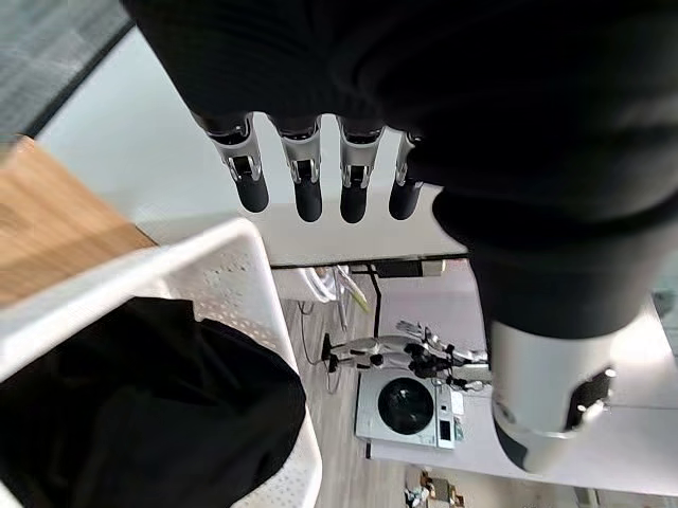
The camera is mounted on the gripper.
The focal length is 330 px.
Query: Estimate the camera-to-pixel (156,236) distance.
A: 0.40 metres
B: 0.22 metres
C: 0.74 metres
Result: A: 0.40 metres
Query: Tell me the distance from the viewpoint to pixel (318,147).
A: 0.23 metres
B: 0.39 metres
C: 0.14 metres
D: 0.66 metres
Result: C: 0.14 metres
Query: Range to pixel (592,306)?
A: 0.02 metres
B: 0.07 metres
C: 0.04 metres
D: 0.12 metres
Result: B: 0.07 metres
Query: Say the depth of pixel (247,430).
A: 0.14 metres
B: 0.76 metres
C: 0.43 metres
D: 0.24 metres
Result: D: 0.24 metres
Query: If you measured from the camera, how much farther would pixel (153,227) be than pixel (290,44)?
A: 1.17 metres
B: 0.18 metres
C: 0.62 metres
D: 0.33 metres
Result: D: 0.33 metres
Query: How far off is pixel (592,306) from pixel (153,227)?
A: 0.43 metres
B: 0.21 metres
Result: A: 0.43 metres
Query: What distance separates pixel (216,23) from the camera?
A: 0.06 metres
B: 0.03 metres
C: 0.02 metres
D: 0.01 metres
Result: A: 0.06 metres
